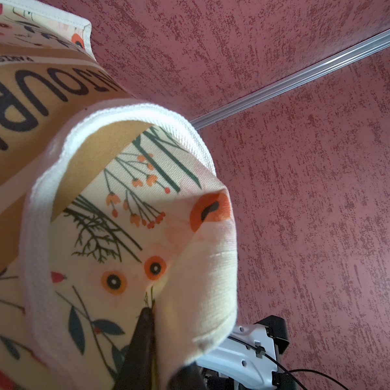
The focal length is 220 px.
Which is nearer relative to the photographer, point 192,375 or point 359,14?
point 192,375

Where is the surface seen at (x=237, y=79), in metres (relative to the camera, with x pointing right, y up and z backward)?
(0.127, 0.341, -0.718)

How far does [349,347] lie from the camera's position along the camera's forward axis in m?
0.791

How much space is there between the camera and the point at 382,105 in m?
0.771

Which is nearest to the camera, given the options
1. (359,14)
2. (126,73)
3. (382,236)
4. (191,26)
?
(191,26)

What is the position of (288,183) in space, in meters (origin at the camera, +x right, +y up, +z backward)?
(0.321, 0.038, -0.846)

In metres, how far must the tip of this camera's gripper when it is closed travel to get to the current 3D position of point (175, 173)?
0.068

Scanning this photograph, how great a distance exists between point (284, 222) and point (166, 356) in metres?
0.842

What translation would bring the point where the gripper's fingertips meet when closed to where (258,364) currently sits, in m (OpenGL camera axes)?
(0.087, -0.137, -0.180)

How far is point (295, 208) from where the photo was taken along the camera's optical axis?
83.9 centimetres

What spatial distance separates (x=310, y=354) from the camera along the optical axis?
82.2 centimetres

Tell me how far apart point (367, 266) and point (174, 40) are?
0.829 meters

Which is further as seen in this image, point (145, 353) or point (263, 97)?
point (263, 97)

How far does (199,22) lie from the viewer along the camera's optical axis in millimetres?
459

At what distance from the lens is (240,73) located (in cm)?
69.5

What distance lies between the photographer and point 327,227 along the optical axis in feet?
2.663

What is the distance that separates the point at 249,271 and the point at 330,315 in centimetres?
26.5

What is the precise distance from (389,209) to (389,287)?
21.9 centimetres

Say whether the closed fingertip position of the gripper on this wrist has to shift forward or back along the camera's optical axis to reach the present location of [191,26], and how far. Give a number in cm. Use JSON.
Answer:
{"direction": "forward", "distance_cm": 36.5}

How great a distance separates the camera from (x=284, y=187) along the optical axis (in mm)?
850

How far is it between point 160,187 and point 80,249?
5.2 cm

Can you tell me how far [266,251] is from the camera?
86.3 cm

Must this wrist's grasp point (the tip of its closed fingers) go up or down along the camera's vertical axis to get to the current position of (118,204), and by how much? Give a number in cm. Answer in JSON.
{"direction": "up", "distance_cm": 4.5}

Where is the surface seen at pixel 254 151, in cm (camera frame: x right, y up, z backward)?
(21.7, 15.5, -87.9)

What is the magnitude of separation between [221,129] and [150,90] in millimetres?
375

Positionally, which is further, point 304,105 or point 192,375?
point 304,105

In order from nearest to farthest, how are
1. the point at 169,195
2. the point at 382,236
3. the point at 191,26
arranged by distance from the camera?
the point at 169,195
the point at 191,26
the point at 382,236
